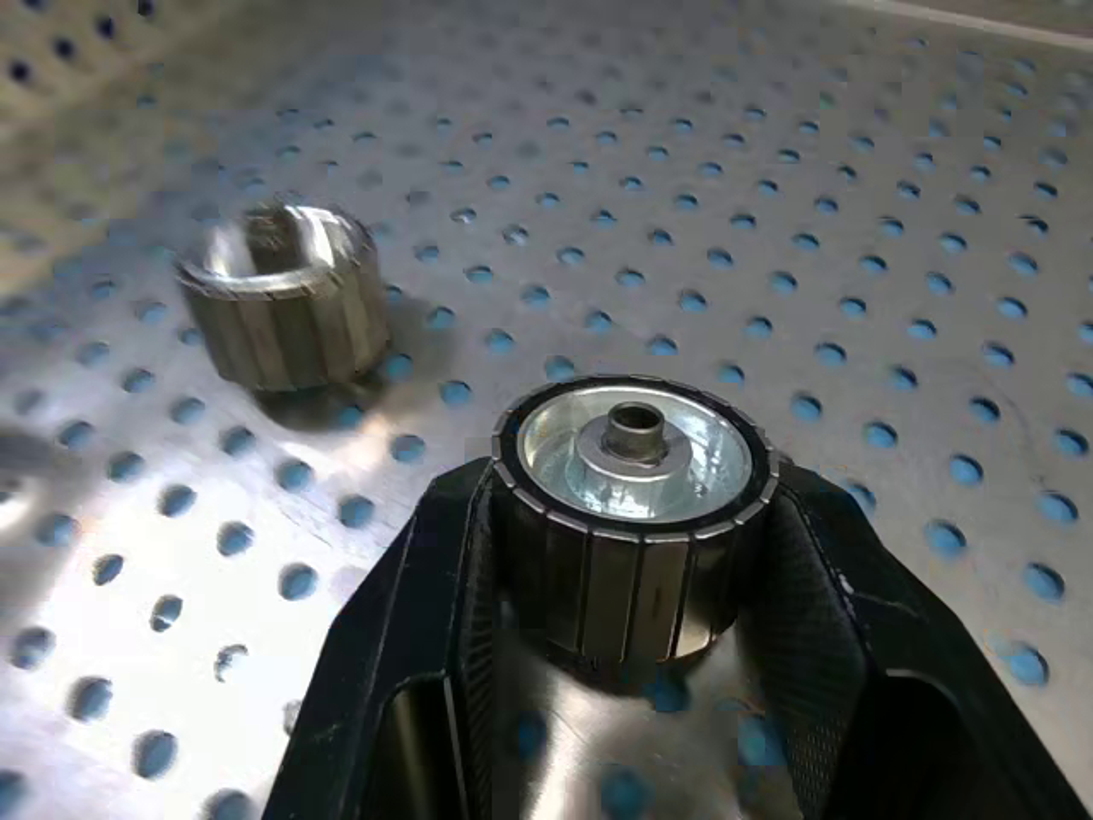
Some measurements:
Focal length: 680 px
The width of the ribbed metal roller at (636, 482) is 3.2 cm.
